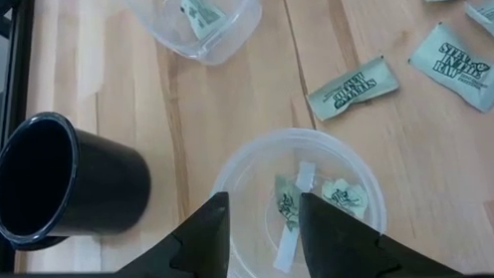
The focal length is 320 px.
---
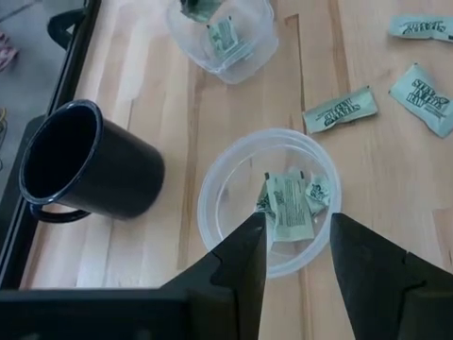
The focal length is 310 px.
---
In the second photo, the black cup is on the left.
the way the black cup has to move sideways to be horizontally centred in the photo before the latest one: right.
